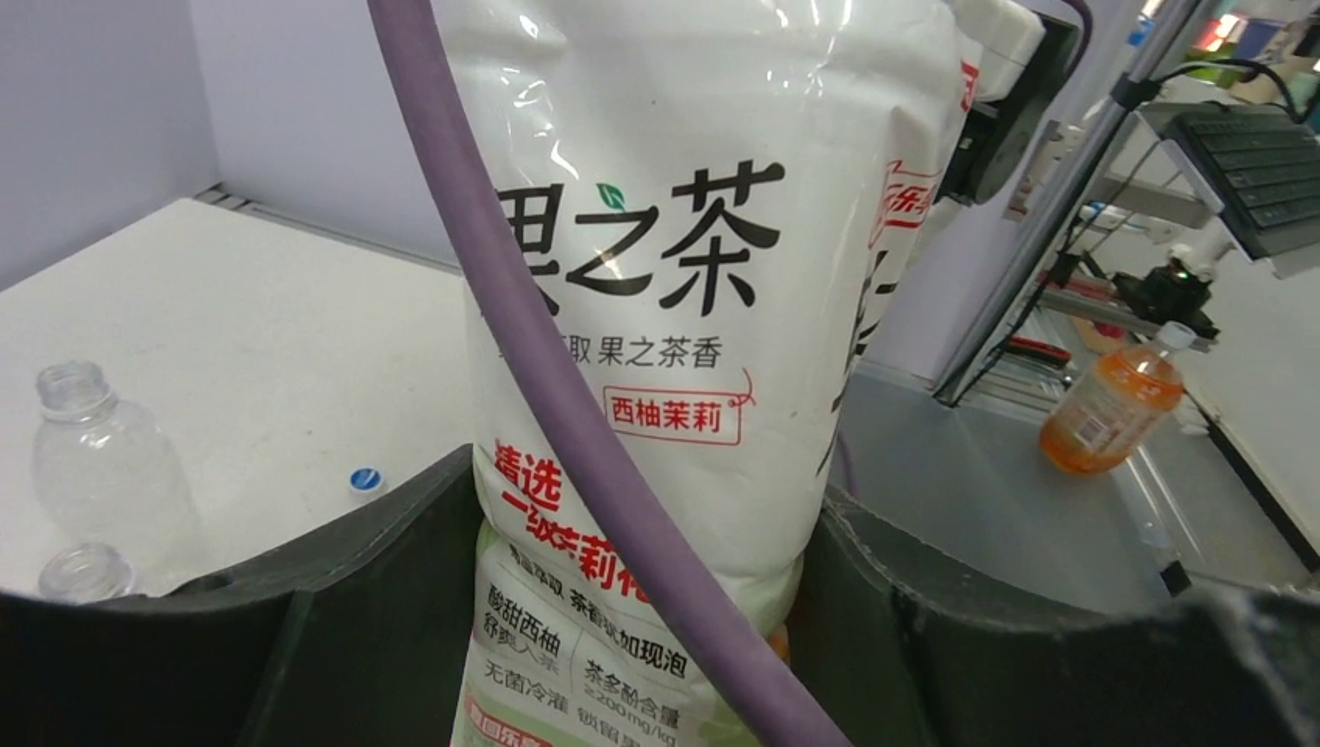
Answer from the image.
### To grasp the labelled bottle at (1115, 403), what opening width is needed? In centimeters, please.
8.8 centimeters

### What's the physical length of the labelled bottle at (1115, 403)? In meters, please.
0.208 meters

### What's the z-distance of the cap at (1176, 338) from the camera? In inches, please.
29.1 inches

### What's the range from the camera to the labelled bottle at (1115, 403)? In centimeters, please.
76.3 centimeters

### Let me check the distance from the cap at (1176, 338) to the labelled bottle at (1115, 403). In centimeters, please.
9.3 centimeters

